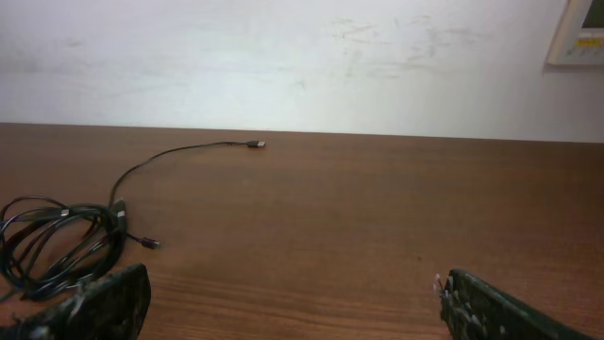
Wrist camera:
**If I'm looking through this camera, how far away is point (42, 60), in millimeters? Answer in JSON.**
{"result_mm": 629}

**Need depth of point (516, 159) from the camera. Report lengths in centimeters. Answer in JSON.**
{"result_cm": 51.4}

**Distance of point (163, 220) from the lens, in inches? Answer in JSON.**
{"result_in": 15.3}

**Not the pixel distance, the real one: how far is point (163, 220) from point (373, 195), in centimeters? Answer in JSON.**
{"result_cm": 28.1}

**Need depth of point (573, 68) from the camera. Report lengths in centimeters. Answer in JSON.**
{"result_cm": 51.0}

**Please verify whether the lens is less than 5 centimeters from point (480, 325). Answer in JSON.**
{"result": false}

